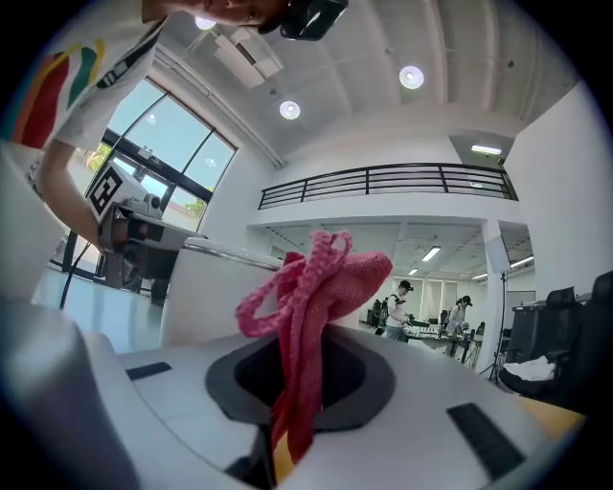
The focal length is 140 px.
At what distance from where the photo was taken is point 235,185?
3.569 meters

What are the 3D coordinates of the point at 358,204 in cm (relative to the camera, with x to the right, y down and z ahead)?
(103.6, -87.6, 258.1)

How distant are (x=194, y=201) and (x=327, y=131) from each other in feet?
14.030

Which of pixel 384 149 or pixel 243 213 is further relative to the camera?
pixel 243 213

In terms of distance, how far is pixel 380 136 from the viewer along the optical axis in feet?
9.667

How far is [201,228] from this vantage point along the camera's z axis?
3.007 meters

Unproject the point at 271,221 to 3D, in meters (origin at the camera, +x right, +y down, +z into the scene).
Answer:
(-0.846, -0.753, 3.676)

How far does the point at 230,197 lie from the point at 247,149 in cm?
165.0

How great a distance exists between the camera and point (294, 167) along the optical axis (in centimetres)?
410.4

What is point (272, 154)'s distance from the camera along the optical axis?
13.629ft

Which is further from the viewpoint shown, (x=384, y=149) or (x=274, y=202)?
(x=274, y=202)

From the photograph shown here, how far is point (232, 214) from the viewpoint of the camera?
142.36 inches

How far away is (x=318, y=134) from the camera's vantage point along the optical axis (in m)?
3.867

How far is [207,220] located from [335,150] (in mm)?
3813

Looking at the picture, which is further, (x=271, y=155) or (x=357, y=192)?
(x=271, y=155)

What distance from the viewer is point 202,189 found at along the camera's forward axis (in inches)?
118.73

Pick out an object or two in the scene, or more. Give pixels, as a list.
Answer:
- kettle (206, 298)
- pink cloth (321, 287)

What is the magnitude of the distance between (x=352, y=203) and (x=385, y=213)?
0.659 metres
